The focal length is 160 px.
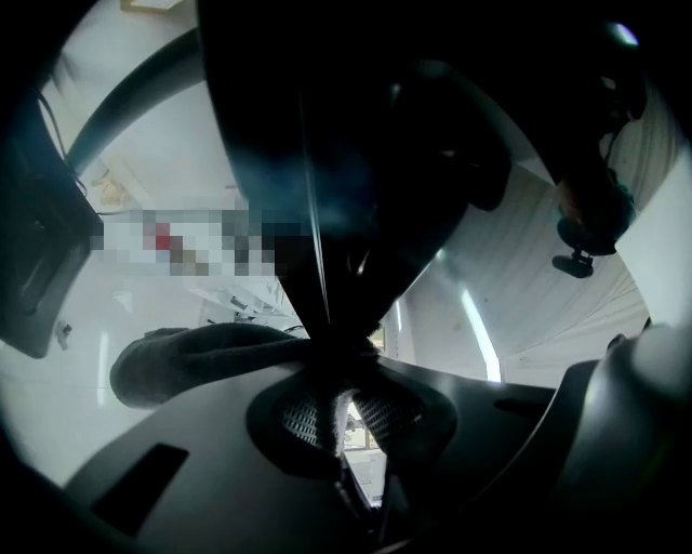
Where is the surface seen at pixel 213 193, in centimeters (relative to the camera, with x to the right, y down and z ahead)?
(-50.1, -31.3, 48.9)

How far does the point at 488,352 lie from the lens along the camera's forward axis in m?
1.320

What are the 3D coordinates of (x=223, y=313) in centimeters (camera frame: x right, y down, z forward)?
(-118.8, 37.8, 137.1)

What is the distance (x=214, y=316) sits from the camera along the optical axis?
122.8cm

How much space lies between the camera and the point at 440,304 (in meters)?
2.768

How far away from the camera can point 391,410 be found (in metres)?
0.071

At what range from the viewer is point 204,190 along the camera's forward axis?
0.447 metres

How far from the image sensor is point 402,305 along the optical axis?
4220 millimetres

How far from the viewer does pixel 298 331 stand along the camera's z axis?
1.230 meters

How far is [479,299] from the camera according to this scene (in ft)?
6.108

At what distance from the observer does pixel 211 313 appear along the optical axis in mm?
1190

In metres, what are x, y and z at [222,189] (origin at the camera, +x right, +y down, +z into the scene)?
(-0.491, -0.342, 0.525)
